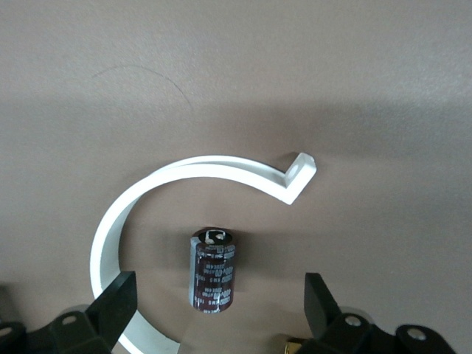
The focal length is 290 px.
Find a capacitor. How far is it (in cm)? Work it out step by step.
Location: (214, 270)
Opposite edges: (211, 313), (213, 229)
Apparent size = sqrt((213 - 211)^2 + (313 - 229)^2) = 84 px
Real size: about 5.2 cm
Distance from the camera = focal length * real size / apparent size = 290 * 5.2 / 84 = 18.0 cm
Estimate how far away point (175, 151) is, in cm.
18.2
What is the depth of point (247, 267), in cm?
20.0
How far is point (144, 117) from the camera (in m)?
0.178
